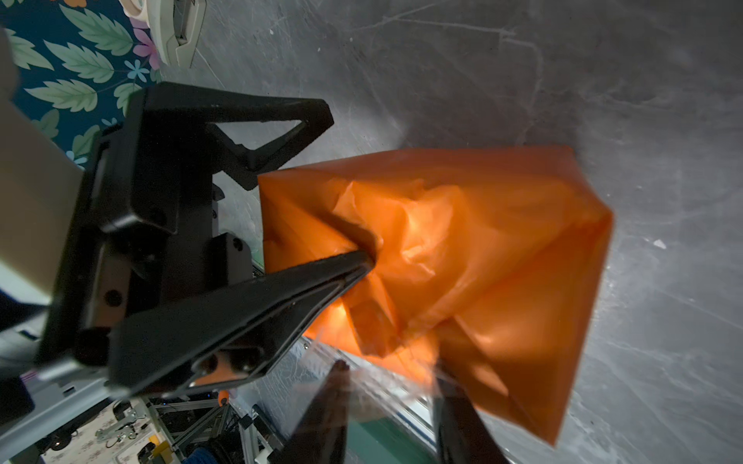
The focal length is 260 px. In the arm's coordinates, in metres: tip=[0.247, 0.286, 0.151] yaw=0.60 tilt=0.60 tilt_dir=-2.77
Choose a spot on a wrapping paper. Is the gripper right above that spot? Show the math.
Wrapping paper: at (434, 308)
Going straight down, the gripper lands at: (396, 359)
Gap right in the image ≈ 0.013 m
Gap up in the image ≈ 0.026 m
Image right, in the arm's axes = (cos(yaw), sin(yaw)) = (cos(0.60), sin(0.60)) = (0.825, 0.565)
Image up, in the arm's axes = (-sin(yaw), cos(yaw)) = (-0.565, 0.825)
Move = gap right * image right + gap up * image up = 0.013 * (0.825, 0.565) + 0.026 * (-0.565, 0.825) = (-0.004, 0.029) m
Target = tip + move = (0.247, 0.286) + (-0.004, 0.029) = (0.243, 0.315) m
Length of the move = sqrt((-0.004)^2 + 0.029^2) = 0.029 m
Lined up (within 0.02 m)? 0.029 >= 0.02, so no
